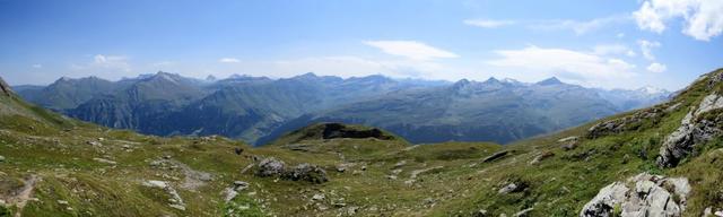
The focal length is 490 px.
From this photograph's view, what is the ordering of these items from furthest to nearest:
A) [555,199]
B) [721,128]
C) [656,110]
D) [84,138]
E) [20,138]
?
1. [84,138]
2. [20,138]
3. [656,110]
4. [555,199]
5. [721,128]

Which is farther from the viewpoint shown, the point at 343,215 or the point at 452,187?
the point at 452,187

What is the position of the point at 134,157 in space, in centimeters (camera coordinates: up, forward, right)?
(-604, 6044, -2786)

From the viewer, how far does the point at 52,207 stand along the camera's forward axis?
27203mm

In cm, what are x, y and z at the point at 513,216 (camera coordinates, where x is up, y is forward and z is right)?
(-661, 3012, 931)

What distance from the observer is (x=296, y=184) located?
5844 cm

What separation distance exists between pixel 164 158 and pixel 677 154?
5747 cm

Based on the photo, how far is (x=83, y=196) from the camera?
3062 centimetres

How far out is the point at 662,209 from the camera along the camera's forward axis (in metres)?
19.1

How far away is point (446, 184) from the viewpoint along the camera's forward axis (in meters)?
58.2

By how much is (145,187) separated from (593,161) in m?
34.5

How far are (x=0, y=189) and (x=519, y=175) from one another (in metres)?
32.6

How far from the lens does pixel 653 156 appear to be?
94.1ft

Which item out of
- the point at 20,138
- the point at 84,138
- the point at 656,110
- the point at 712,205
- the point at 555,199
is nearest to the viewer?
the point at 712,205

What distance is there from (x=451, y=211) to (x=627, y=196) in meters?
15.4

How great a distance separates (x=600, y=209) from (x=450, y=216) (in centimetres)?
1331

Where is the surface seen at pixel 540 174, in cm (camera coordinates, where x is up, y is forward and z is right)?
(-471, 3500, 1275)

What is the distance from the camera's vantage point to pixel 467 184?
53062 millimetres

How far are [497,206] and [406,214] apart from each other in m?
9.88

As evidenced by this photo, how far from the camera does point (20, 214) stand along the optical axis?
25000 millimetres

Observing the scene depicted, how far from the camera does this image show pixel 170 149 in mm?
70938

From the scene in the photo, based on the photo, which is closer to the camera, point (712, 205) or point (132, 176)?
point (712, 205)

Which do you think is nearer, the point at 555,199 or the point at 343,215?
the point at 555,199
